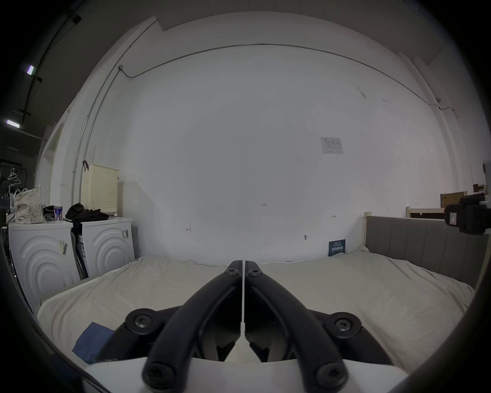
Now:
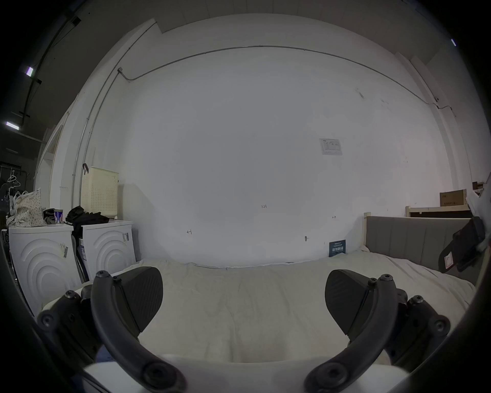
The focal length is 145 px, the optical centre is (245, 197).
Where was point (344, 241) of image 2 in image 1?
[343, 241]
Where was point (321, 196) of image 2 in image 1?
[321, 195]
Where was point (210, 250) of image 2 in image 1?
[210, 248]
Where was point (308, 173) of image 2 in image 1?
[308, 171]
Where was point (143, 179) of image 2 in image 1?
[143, 176]
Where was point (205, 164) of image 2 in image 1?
[205, 161]
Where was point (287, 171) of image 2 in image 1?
[287, 169]
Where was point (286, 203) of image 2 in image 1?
[286, 202]
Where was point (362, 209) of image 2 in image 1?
[362, 209]
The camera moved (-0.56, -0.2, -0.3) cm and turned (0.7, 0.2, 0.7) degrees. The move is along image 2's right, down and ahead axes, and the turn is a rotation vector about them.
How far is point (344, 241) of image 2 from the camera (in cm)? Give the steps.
Same point in image 1: (343, 241)
Lens distortion: too large to triangulate
Estimated depth: about 107.9 cm
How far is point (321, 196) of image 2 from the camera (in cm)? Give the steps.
Same point in image 1: (321, 195)
Lens distortion: too large to triangulate
Estimated depth: about 113.2 cm
